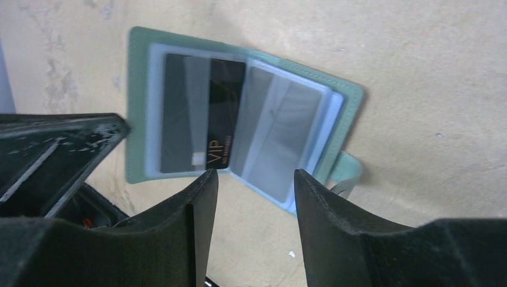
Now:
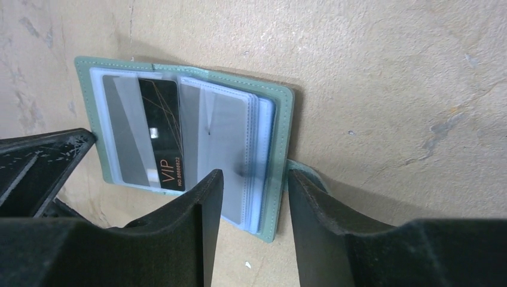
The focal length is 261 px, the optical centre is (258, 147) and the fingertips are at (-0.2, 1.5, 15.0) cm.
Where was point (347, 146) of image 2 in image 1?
[431, 147]
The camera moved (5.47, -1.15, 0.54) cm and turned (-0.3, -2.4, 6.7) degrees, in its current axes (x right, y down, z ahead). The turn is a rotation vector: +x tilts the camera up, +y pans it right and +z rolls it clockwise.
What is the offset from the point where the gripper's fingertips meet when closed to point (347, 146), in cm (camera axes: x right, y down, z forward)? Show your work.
In image 1: (431, 147)
Lens distortion: small
Without the rotation = (431, 147) rotated by (0.3, 2.4, -6.7) degrees = (446, 124)
Parallax in x = 446 - 347 = 99 px
Pixels from centre = 446 - 258 = 188 px
Depth = (focal length * move right - pixels from centre * move ahead) / parallax = (261 * 5.47 - 188 * 0.54) / 99 = (1427.67 - 101.52) / 99 = 1326.15 / 99 = 13.4 cm
Right of the camera = (x - centre x) * depth / focal length = (347 - 258) * 13.4 / 261 = 4.6 cm
Down from the camera = (y - centre y) * depth / focal length = (146 - 147) * 13.4 / 261 = -0.1 cm
Offset = (right, down, depth) - fingertips = (4.6, -0.1, 13.4) - (-0.2, 1.5, 15.0) = (4.8, -1.6, -1.6) cm
Would the fingertips close on that exact spot? no
